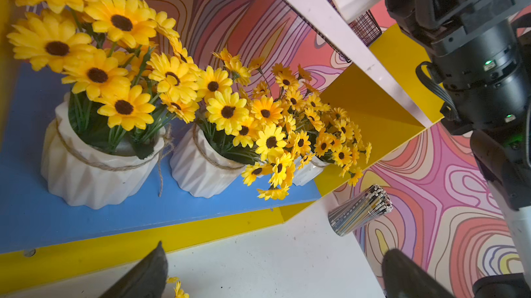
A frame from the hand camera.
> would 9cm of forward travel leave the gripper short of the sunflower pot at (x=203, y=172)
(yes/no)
Yes
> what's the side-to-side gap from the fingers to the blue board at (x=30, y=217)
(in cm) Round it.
21cm left
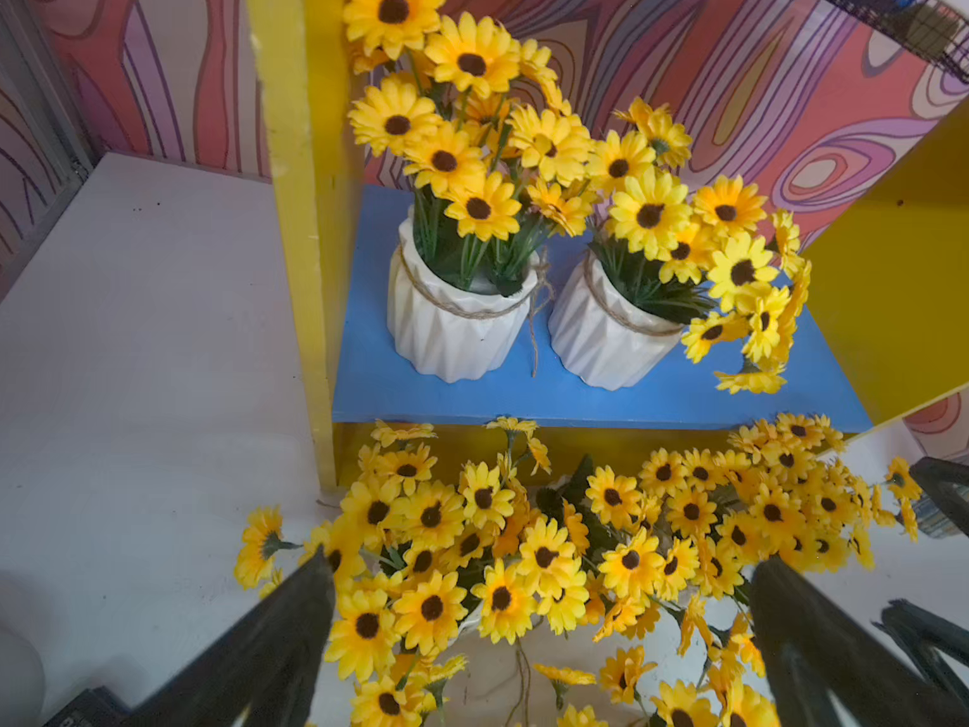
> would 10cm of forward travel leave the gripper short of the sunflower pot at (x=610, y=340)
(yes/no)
Yes
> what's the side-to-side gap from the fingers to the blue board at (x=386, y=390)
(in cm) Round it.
10cm left
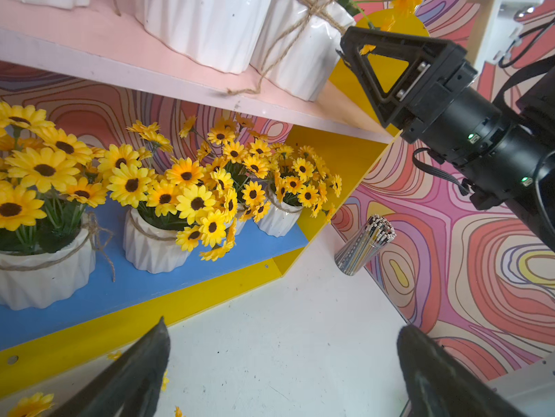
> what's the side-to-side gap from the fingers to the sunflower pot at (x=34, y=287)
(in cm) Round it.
23cm left
